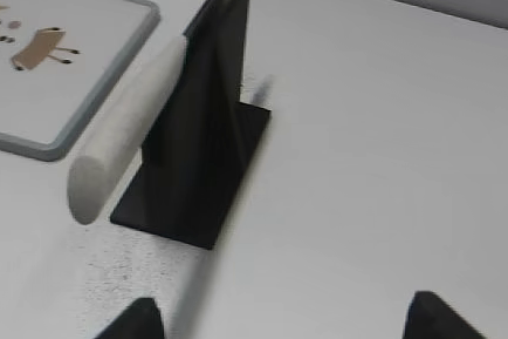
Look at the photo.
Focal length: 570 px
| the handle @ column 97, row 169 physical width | 1 inch |
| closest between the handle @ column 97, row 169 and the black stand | The handle |
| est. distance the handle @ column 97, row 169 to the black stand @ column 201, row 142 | 6 inches |
